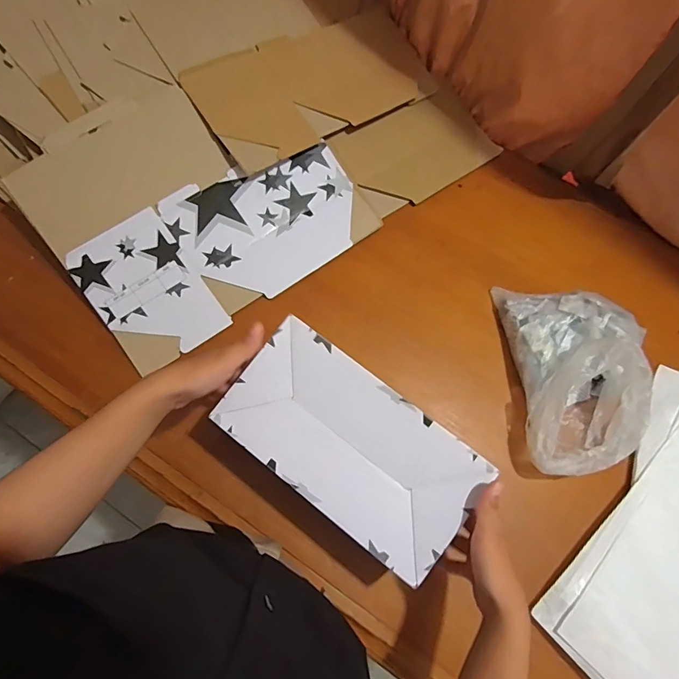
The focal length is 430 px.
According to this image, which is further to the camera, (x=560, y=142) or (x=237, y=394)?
(x=560, y=142)

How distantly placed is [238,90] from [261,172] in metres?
0.134

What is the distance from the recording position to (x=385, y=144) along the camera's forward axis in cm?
71.3

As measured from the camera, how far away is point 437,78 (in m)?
0.798

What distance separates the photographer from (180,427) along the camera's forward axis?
553 millimetres

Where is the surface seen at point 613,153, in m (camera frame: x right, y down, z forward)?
(0.401, -0.271, 0.647)

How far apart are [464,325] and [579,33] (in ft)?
1.308

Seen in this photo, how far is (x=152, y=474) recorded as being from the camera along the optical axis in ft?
1.746

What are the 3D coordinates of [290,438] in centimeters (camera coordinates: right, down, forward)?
(-5.4, 10.9, 46.4)

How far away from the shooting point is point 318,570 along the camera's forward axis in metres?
0.520

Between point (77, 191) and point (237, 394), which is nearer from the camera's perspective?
point (237, 394)

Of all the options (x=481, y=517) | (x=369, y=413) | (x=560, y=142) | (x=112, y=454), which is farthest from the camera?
(x=560, y=142)

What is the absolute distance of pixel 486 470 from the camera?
44.6cm

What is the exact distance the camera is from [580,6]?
1.789 feet

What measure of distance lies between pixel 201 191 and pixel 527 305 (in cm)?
50.0

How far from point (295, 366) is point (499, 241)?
43.5cm

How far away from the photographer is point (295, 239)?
2.150 ft

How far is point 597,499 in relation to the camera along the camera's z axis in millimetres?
567

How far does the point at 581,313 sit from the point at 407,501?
1.171ft

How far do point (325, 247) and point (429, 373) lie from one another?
245 mm

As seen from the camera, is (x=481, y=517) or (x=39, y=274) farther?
(x=39, y=274)

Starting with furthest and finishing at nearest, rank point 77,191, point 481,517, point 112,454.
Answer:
point 77,191 → point 481,517 → point 112,454

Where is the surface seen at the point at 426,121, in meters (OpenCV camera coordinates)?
(0.147, -0.371, 0.744)
